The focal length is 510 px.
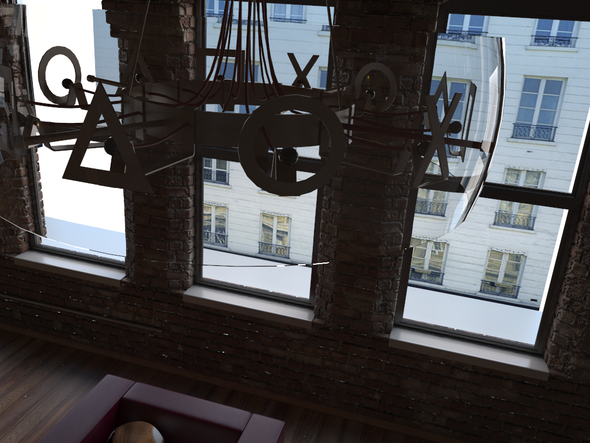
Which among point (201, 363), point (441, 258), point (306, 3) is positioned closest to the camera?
point (306, 3)

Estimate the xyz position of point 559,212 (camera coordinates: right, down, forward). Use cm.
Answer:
(152, 8, 293)

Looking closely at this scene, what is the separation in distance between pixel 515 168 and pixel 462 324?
1066 millimetres

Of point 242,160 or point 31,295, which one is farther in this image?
point 31,295

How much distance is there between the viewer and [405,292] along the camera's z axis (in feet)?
11.0

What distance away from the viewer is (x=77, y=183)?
19.6 inches

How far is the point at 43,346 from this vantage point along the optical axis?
406cm

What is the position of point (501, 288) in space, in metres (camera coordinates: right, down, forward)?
(1.28, 0.56, 3.16)

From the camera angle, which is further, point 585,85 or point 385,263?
point 385,263

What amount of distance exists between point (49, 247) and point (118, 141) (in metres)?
4.08

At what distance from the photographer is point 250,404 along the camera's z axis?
360 centimetres

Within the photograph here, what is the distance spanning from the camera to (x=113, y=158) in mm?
476

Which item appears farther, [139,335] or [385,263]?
[139,335]

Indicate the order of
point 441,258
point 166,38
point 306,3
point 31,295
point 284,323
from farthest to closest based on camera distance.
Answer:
point 31,295 → point 284,323 → point 441,258 → point 306,3 → point 166,38

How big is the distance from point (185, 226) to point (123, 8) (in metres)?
3.00

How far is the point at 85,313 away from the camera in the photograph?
155 inches

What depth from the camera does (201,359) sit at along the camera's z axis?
12.4 ft

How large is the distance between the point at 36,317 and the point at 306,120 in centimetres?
435

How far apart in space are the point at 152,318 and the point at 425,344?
1.97 meters

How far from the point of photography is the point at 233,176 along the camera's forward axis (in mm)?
473

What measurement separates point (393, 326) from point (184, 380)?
161 cm

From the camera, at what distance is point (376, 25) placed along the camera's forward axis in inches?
107

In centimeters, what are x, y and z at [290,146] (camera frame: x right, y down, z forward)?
(0, -5, 47)
